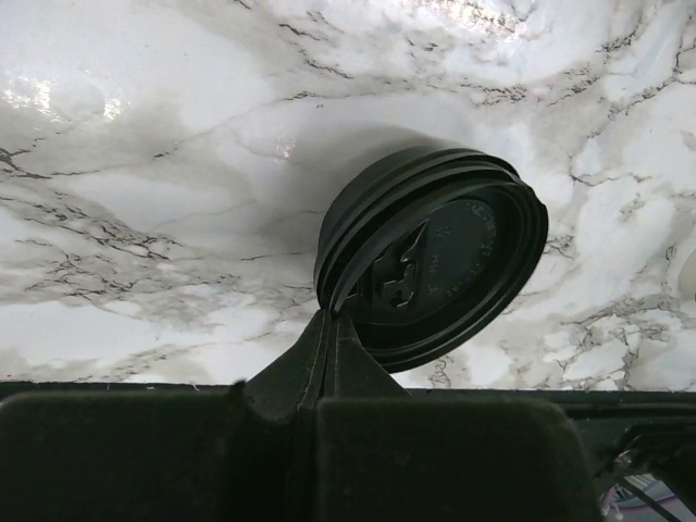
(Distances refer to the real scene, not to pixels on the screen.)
The straight-line distance between the point at (424, 380) and the point at (357, 108) is 17.1 centimeters.
The straight-line distance between the point at (246, 177) and the point at (498, 268) is 10.7 centimeters.
The straight-line distance between the point at (259, 102) and the point at (230, 334) is 10.5 centimeters.
Measured from the camera, the point at (259, 102) is 14.7 centimeters away.
Looking at the point at (424, 380) and the point at (378, 163), what sits nearer the lens is the point at (378, 163).
